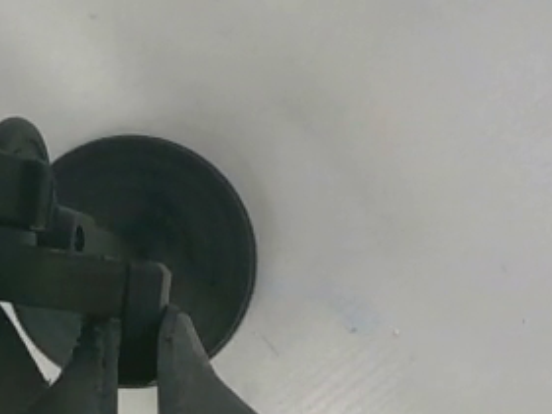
I want to know how far point [442, 309] is from the camera. Give it in centimeters. Answer in a sentence.

It's about 34.8 centimetres away.

What's the depth of point [205, 154] in this frame? Give it in centimeters. Tell me briefly.

Depth: 34.9 centimetres.

how far is it point [442, 309] to point [205, 154]
Give it in centimeters. Answer in a sentence.

It comes to 12.5 centimetres.

